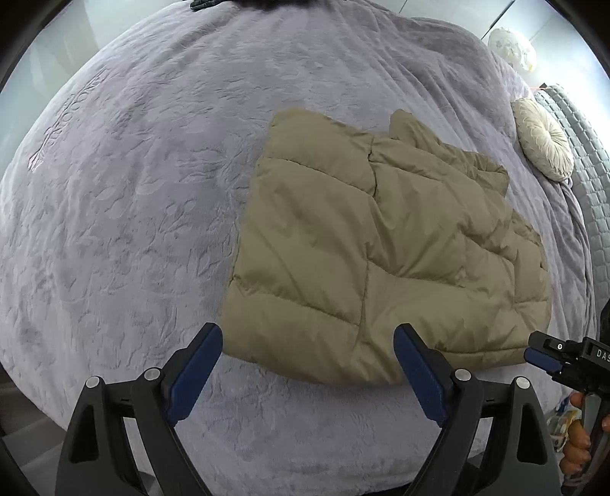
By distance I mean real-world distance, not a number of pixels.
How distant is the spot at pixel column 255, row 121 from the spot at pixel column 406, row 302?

The real-world distance between the spot at pixel column 406, row 302 and the spot at pixel column 255, row 121 is approximately 28.4 cm.

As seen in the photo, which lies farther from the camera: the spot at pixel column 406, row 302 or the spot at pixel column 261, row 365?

In terms of distance to the camera, between the spot at pixel column 406, row 302 and the spot at pixel column 261, row 365 the larger belongs to the spot at pixel column 406, row 302.

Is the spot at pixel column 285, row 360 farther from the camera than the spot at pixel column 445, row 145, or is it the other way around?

Comparing the spot at pixel column 445, row 145 and the spot at pixel column 285, row 360, the more distant object is the spot at pixel column 445, row 145.

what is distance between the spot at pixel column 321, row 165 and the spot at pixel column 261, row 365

The distance separating the spot at pixel column 321, row 165 and the spot at pixel column 261, row 365 is roughly 17.1 cm.

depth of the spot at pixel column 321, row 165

The spot at pixel column 321, row 165 lies at roughly 19.8 cm from the camera.

